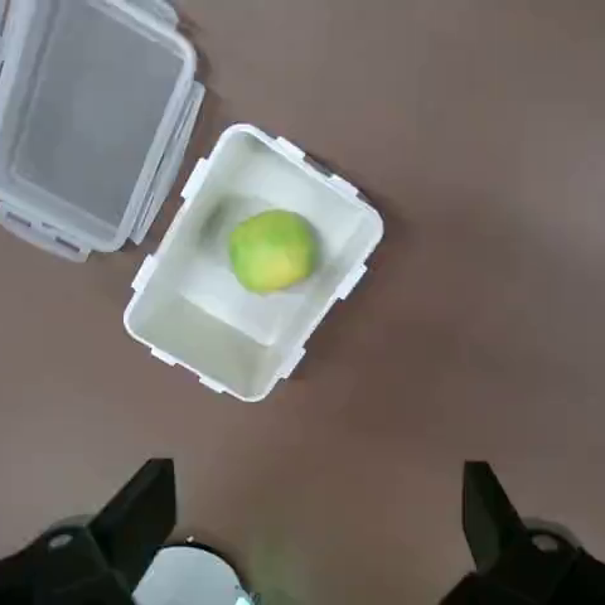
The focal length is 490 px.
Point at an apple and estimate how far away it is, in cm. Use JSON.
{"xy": [272, 250], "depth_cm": 45.2}
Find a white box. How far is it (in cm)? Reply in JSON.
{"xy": [212, 340], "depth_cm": 50.7}
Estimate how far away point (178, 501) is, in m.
0.646
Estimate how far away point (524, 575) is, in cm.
8.6
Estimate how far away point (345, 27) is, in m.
0.439
